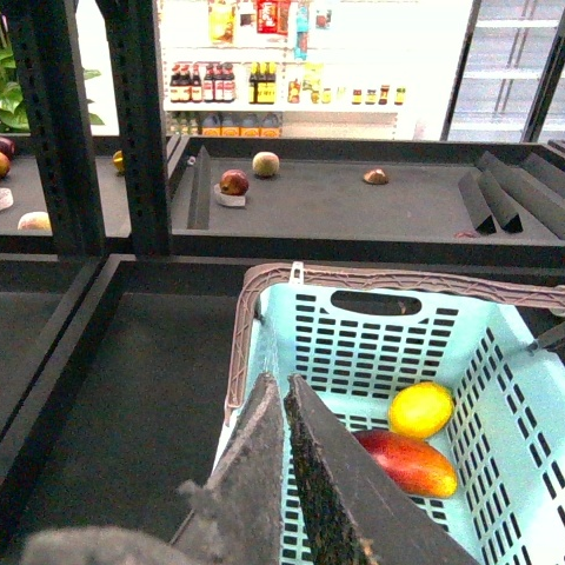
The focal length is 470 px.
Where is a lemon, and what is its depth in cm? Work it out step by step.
Location: (420, 410)
Opposite edges: (389, 410), (453, 410)
Size in the image = 453 − 389 = 64 px
Physical size ≈ 7.5 cm
Distance from the camera = focal length × physical size ÷ size in the image = 470 × 7.5 ÷ 64 = 55.1 cm
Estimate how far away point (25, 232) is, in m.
0.937
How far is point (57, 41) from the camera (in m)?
0.705
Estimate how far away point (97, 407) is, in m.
0.647
